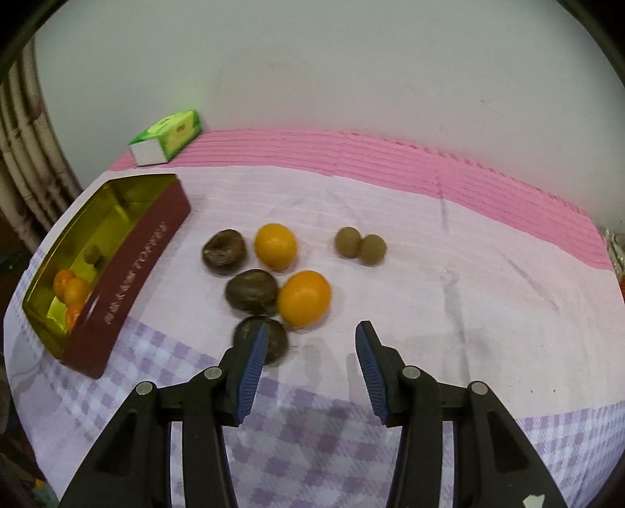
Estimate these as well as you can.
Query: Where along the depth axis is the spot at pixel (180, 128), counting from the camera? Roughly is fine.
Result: 36cm
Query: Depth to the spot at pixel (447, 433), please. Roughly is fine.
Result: 12cm
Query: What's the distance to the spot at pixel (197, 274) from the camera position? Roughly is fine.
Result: 21cm
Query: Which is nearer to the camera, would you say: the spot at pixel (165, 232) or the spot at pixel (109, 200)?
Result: The spot at pixel (165, 232)
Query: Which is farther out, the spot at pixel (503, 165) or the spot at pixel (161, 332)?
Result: The spot at pixel (503, 165)
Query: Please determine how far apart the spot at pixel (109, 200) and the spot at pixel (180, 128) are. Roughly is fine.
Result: 20cm
